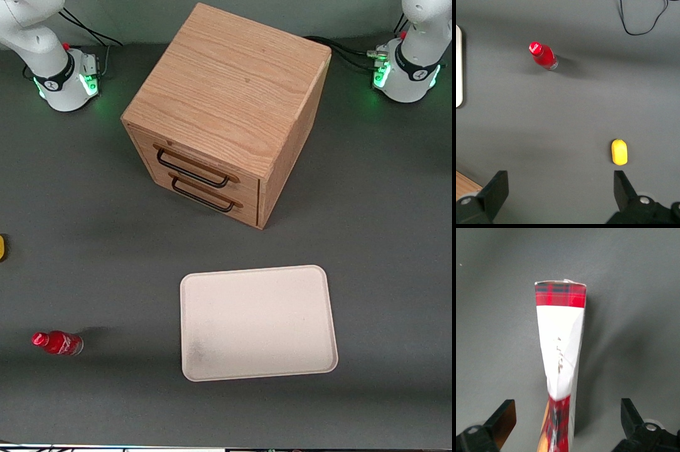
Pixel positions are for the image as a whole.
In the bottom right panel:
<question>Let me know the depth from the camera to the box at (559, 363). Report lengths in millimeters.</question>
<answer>150 millimeters</answer>
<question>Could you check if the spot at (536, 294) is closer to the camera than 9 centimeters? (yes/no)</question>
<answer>no</answer>
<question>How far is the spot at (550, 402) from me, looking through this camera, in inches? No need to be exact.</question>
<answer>6 inches</answer>
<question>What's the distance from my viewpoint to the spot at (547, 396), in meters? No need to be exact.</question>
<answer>0.26 meters</answer>
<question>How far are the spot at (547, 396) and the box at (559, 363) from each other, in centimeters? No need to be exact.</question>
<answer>13 centimeters</answer>
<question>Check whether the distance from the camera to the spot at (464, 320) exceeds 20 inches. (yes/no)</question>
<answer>no</answer>
